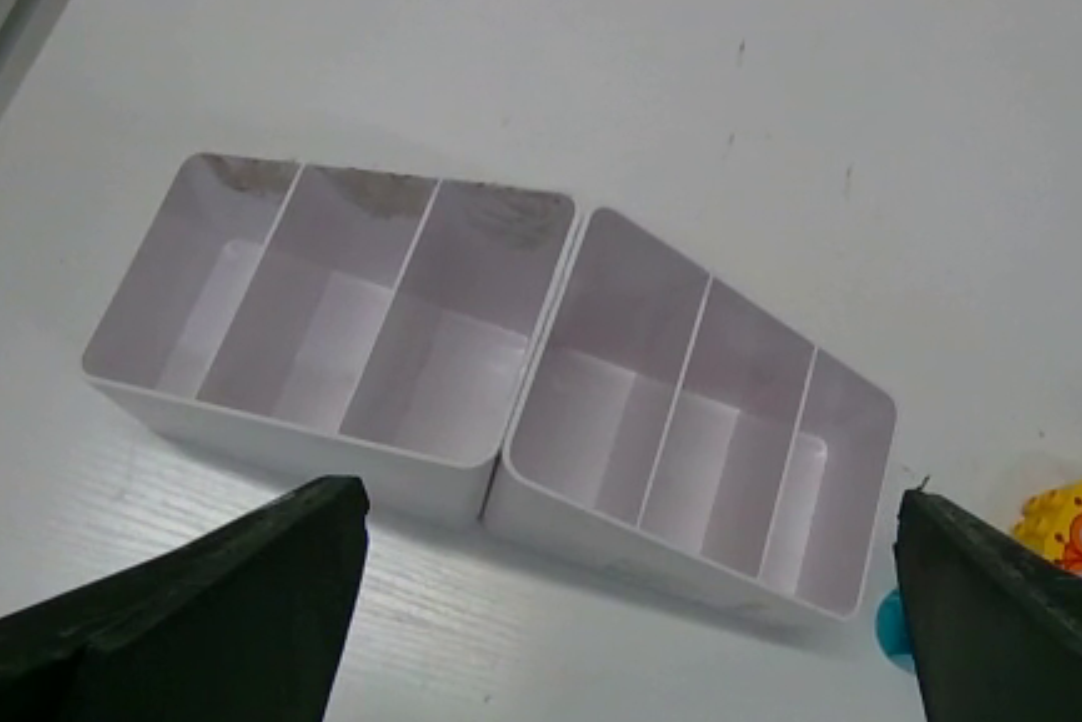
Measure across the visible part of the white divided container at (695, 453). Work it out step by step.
Real span ≈ 15.6 cm
Opposite edges: (534, 365), (880, 490)
Span in pixels = √((880 − 534)² + (490 − 365)²) = 368 px
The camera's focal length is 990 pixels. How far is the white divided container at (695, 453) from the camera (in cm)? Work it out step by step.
Distance = focal length × real span ÷ span in pixels = 990 × 15.6 ÷ 368 = 42.0 cm
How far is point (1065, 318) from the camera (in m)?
0.51
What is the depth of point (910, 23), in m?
0.54
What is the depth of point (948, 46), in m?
0.54
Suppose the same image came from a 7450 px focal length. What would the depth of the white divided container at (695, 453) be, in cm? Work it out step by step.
Distance = focal length × real span ÷ span in pixels = 7450 × 15.6 ÷ 368 = 315.8 cm
